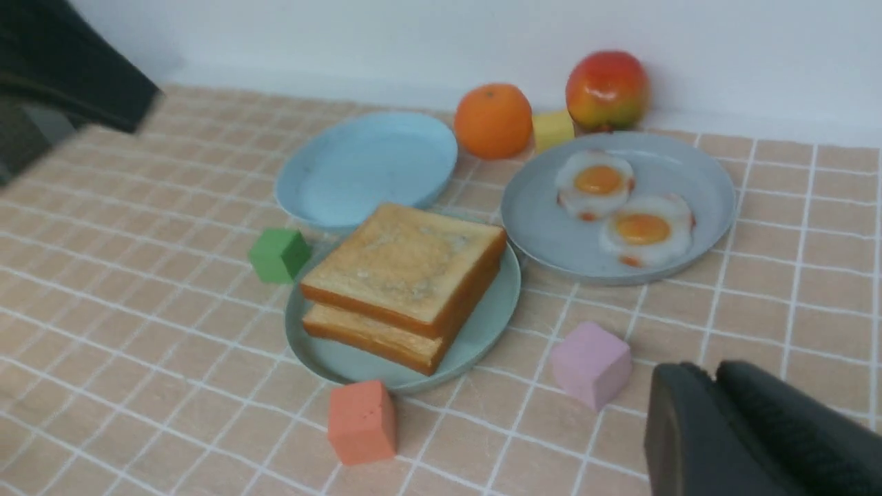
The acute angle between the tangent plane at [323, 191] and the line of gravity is 87 degrees.
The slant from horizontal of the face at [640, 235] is 5 degrees.
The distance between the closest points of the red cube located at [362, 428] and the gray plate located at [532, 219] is 16.3 cm.
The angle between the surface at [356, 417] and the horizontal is 0 degrees.
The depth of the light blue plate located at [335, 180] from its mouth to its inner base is 1.7 cm.
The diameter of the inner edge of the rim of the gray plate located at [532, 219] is 18.0 cm.
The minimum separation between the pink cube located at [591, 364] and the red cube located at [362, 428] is 10.6 cm.
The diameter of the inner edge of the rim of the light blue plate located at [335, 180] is 18.0 cm.
